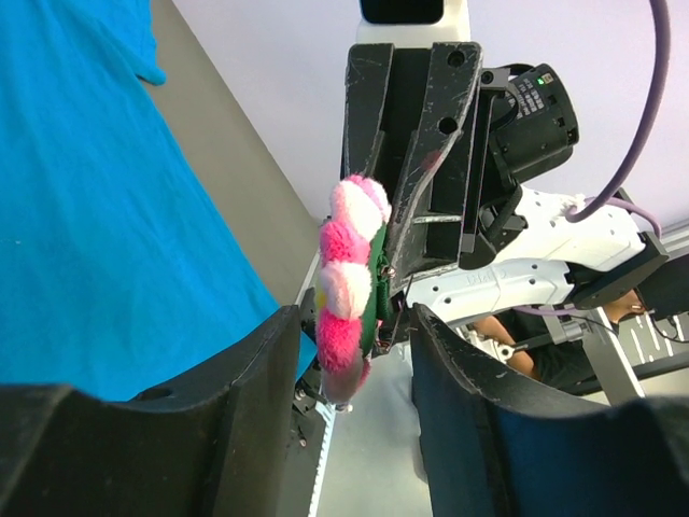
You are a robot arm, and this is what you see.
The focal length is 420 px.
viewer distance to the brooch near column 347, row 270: 10.1 cm.
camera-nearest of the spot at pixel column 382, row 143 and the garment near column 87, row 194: The spot at pixel column 382, row 143.
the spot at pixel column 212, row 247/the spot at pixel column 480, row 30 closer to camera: The spot at pixel column 212, row 247.
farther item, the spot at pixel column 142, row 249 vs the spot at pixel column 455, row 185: The spot at pixel column 142, row 249.
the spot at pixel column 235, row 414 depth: 7.3 cm.
